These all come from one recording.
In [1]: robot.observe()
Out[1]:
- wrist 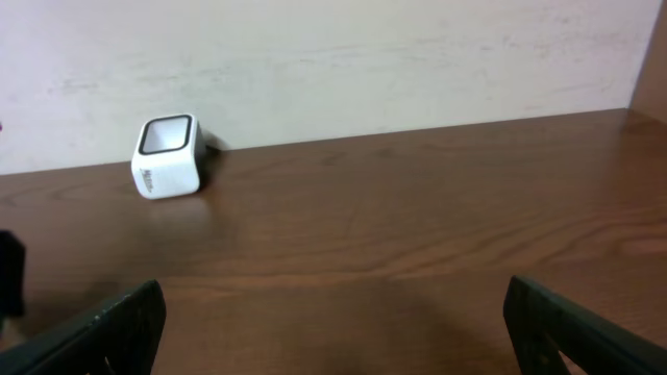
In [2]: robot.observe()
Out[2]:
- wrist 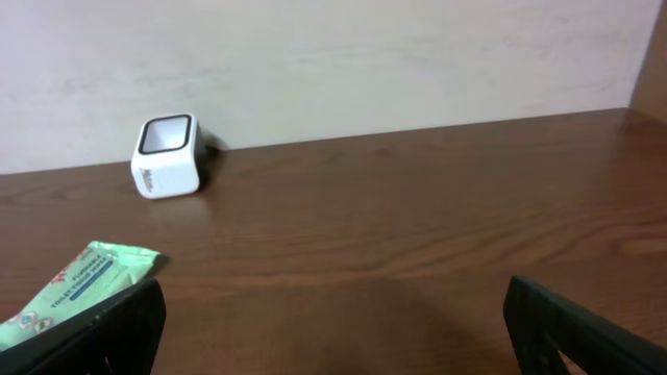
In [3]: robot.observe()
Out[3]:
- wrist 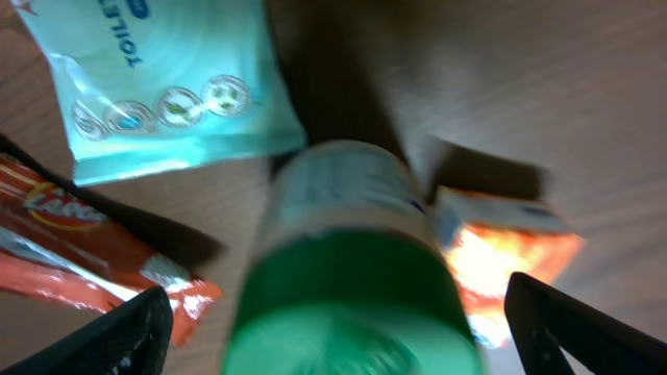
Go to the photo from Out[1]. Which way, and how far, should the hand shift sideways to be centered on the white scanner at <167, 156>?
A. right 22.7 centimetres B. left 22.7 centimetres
B

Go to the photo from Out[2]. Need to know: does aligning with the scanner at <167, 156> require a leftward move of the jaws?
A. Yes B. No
A

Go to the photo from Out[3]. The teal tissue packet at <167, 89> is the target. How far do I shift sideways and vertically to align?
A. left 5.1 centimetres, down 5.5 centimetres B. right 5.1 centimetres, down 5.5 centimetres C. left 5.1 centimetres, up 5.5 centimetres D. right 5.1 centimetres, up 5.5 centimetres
C

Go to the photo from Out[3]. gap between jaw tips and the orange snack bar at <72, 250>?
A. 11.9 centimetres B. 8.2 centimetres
A

